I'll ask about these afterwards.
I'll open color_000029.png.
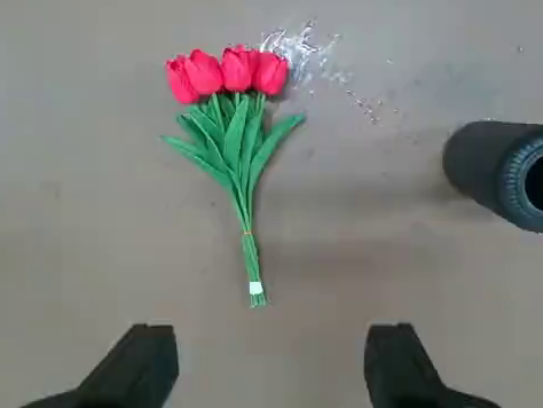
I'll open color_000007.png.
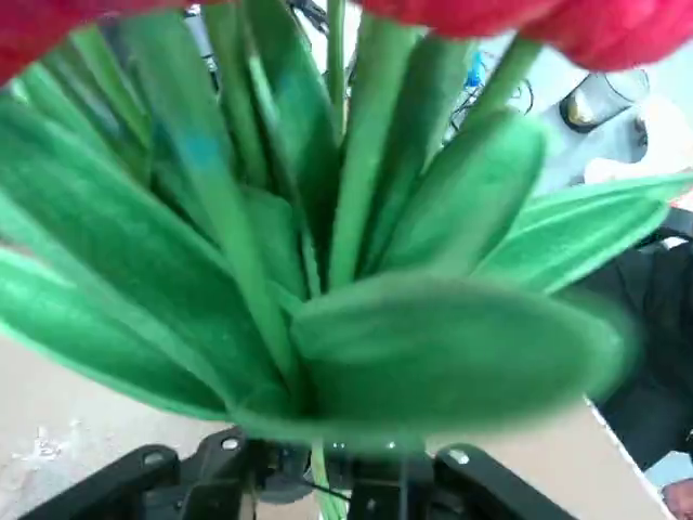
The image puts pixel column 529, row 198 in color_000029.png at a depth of thirty-seven centimetres.
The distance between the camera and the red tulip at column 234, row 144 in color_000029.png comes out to fifty-four centimetres.
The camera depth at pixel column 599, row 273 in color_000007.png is one hundred eight centimetres.
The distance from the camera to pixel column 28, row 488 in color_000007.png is forty-eight centimetres.
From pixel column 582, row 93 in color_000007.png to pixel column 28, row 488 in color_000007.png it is two hundred four centimetres.
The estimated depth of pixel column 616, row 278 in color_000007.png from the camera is one hundred six centimetres.
